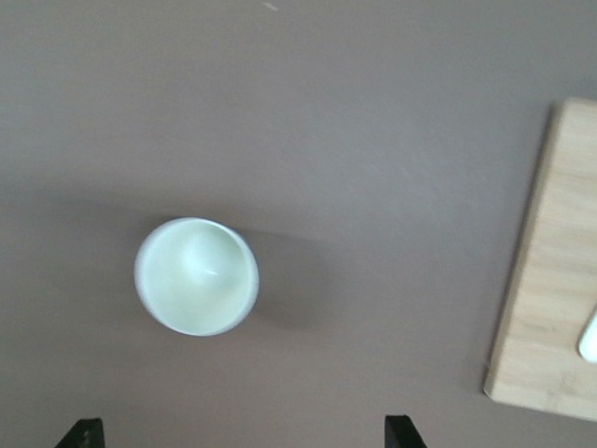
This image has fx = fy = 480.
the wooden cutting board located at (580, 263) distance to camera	366 mm
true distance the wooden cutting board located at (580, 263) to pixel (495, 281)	61 mm
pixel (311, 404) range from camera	386 mm
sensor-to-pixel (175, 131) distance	372 mm
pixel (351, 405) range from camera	386 mm
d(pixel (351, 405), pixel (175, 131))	263 mm
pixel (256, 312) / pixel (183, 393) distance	93 mm
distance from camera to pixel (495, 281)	380 mm
